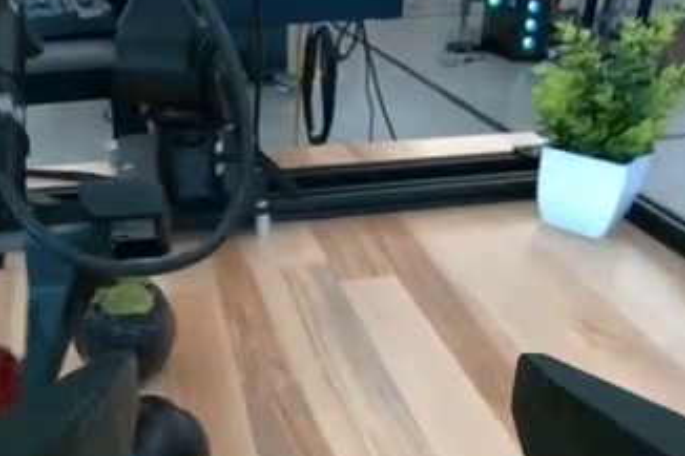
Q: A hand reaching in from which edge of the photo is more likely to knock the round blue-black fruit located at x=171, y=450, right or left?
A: left
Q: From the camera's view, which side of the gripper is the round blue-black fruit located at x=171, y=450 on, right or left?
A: left
